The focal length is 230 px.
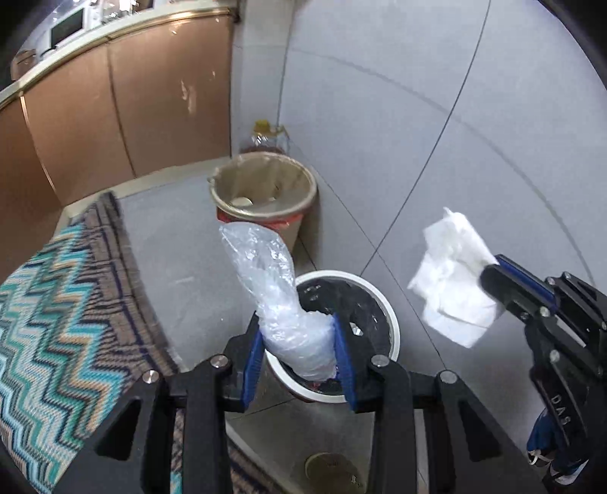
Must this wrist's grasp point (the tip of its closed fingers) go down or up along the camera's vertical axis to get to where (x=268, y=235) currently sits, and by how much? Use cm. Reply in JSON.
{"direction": "up", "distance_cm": 4.4}

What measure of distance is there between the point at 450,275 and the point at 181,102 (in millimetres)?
951

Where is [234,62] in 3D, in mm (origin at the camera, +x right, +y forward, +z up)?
(-229, 575, 671)

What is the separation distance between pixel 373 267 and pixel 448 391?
1.415 ft

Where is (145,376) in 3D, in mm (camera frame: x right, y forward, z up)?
(-56, 61, -43)

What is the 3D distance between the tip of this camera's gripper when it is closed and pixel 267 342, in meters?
0.038

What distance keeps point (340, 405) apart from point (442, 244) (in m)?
0.566

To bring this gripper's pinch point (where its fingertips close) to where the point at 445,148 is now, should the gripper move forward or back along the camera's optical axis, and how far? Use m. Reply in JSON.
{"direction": "forward", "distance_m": 0.110}

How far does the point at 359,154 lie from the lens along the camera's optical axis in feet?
1.351

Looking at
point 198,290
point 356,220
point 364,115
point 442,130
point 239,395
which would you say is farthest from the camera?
point 198,290

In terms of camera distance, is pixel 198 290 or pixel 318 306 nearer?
pixel 318 306

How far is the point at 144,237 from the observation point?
2.395 ft

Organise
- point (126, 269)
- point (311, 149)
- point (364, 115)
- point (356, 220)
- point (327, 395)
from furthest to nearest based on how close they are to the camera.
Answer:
point (311, 149) > point (356, 220) > point (364, 115) > point (327, 395) > point (126, 269)

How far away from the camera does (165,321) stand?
57.8 centimetres

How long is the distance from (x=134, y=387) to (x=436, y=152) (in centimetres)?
36.7

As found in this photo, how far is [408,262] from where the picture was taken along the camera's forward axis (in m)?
0.373

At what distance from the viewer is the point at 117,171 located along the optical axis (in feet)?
2.359

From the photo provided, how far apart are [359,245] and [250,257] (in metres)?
0.432

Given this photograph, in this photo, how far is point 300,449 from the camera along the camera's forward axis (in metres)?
0.437

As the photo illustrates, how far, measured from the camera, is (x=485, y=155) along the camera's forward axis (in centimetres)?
19.1

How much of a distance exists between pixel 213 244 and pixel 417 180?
66.0 centimetres

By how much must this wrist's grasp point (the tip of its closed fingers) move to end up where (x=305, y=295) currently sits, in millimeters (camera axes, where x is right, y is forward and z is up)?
(11, 324, -42)

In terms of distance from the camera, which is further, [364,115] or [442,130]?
[364,115]

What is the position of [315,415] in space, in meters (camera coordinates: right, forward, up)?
(0.040, 0.496, -0.409)

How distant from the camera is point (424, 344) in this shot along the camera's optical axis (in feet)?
1.213

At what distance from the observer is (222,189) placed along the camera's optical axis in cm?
58.5
